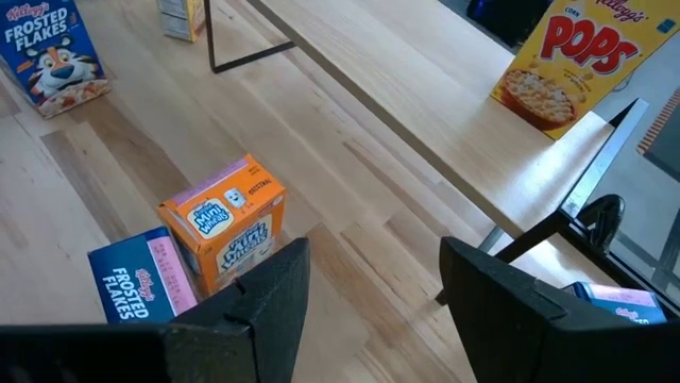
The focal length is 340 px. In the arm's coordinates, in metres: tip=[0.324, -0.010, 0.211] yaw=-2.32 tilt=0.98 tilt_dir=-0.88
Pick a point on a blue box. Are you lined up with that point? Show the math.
Blue box: at (133, 279)
Where the gripper would land if lowered vertically: (308, 363)
Gap right in the picture ≈ -0.108 m
Gap up in the picture ≈ 0.018 m
Picture right, in the arm's axes = (cos(yaw), sin(yaw)) = (cos(-2.32), sin(-2.32)) = (-0.681, -0.732)
Picture up, in the arm's axes = (-sin(yaw), cos(yaw)) = (0.732, -0.681)
Move = gap right * picture right + gap up * picture up = -0.108 * (-0.681, -0.732) + 0.018 * (0.732, -0.681) = (0.087, 0.067) m
Target = tip + move = (0.324, -0.010) + (0.087, 0.067) = (0.411, 0.057) m
Length of the move = sqrt(0.087^2 + 0.067^2) = 0.110 m
Lined up (within 0.02 m)? 0.110 >= 0.02, so no
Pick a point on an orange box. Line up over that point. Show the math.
Orange box: at (225, 221)
Where the gripper would land if lowered vertically: (308, 363)
Gap right in the picture ≈ -0.069 m
Gap up in the picture ≈ 0.059 m
Picture right, in the arm's axes = (cos(yaw), sin(yaw)) = (cos(-2.32), sin(-2.32)) = (-0.681, -0.732)
Picture up, in the arm's axes = (-sin(yaw), cos(yaw)) = (0.732, -0.681)
Move = gap right * picture right + gap up * picture up = -0.069 * (-0.681, -0.732) + 0.059 * (0.732, -0.681) = (0.090, 0.010) m
Target = tip + move = (0.324, -0.010) + (0.090, 0.010) = (0.414, 0.000) m
Length of the move = sqrt(0.090^2 + 0.010^2) = 0.091 m
Lined up to begin with (within 0.02 m)? 0.091 >= 0.02, so no
